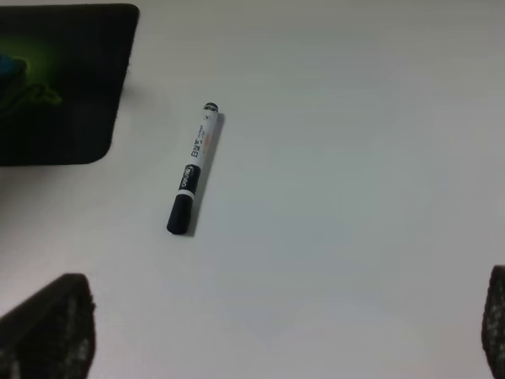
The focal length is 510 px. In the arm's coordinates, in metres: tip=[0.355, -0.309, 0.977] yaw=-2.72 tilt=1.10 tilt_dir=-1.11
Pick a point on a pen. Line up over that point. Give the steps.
Pen: at (194, 168)
Going straight down, the gripper lands: below the picture
Offset right in the picture ≈ -0.087 m
Offset up in the picture ≈ 0.239 m
Picture right, in the arm's axes = (cos(yaw), sin(yaw)) = (cos(-2.72), sin(-2.72)) = (-0.912, -0.409)
Picture up, in the arm's axes = (-sin(yaw), cos(yaw)) = (0.409, -0.912)
Move = offset right × picture right + offset up × picture up = -0.087 × (-0.912, -0.409) + 0.239 × (0.409, -0.912) = (0.177, -0.182) m
New position = tip + move = (0.355, -0.309) + (0.177, -0.182) = (0.532, -0.491) m
Distance to move = √(0.177² + (-0.182)²) = 0.254 m
Lined up before moving (within 0.02 m)? 0.254 ≥ 0.02, so no
